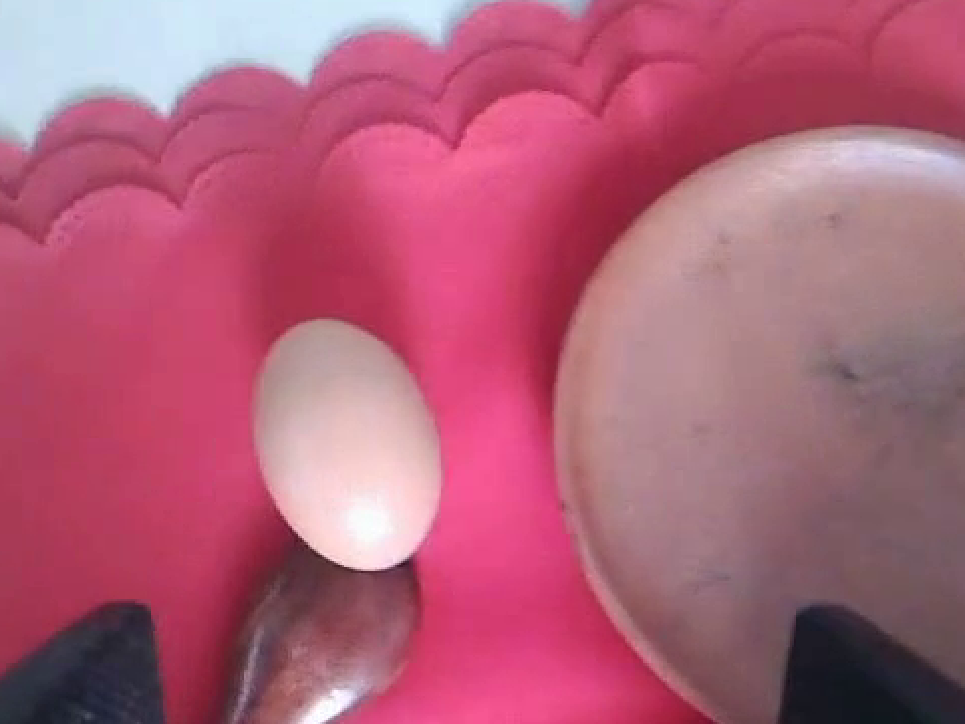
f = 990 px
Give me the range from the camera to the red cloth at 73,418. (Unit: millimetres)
253 millimetres
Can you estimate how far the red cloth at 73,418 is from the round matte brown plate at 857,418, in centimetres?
19.5 centimetres
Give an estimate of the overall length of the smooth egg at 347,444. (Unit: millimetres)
59 millimetres
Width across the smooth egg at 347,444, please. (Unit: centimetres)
4.1 centimetres
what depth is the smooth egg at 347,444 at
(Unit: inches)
8.4 inches
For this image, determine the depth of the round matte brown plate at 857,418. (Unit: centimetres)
24.2 centimetres
